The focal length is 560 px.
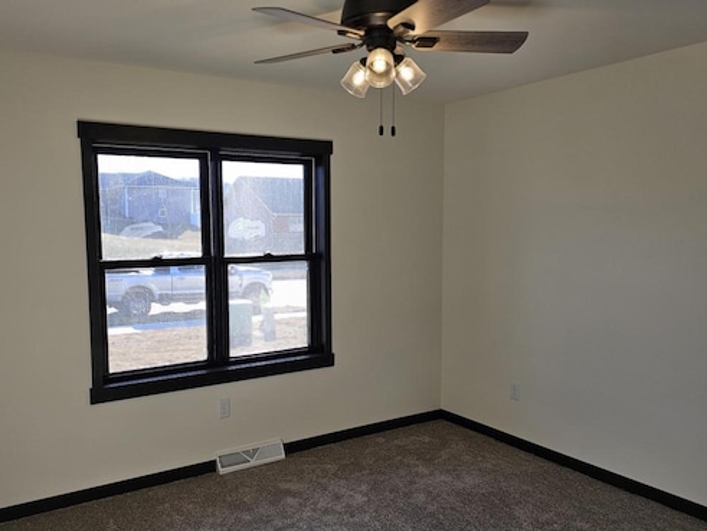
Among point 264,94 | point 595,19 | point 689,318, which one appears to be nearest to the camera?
point 595,19

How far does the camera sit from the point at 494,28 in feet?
8.54

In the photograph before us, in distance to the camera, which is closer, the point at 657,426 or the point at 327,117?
the point at 657,426

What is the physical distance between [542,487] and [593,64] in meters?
2.45

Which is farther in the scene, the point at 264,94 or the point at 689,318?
the point at 264,94

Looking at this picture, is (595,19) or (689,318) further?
(689,318)

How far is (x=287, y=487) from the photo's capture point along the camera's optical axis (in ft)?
10.7

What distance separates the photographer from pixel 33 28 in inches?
95.6

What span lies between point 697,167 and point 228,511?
9.96 feet

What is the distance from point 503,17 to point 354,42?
2.21ft

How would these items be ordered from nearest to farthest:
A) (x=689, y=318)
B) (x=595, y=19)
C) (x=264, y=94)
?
(x=595, y=19), (x=689, y=318), (x=264, y=94)

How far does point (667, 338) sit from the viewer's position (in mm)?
3067

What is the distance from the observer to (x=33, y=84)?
111 inches

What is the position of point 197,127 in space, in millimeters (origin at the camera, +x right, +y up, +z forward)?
(-936, 829, 3297)

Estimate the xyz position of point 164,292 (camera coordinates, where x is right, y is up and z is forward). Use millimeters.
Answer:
(-1166, -169, 3376)

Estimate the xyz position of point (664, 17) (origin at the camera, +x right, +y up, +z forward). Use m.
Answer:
(1.35, 1.08, 2.49)

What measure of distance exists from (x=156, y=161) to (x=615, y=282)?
110 inches

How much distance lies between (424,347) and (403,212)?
1.07m

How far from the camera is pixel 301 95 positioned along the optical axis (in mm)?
3670

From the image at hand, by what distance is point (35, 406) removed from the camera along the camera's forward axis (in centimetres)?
289

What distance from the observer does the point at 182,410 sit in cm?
335

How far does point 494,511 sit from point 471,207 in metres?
2.10

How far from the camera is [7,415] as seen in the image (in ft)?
9.23
